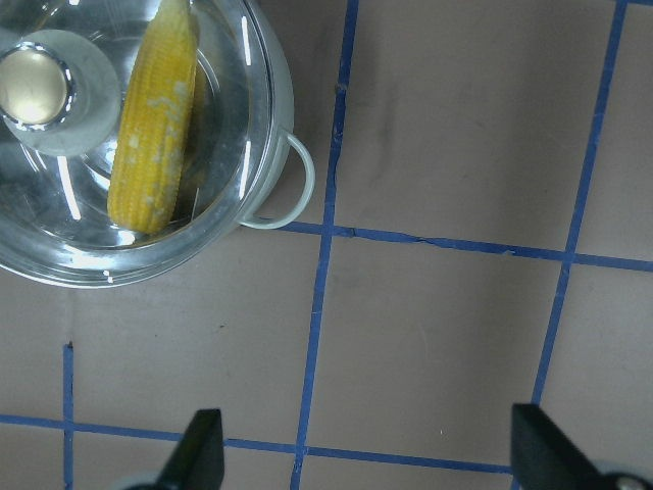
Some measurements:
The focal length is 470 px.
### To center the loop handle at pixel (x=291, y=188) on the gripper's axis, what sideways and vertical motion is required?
left: 1.9 in, up: 3.3 in

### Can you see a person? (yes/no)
no

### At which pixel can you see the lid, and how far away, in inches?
(x=230, y=121), 15.1 in

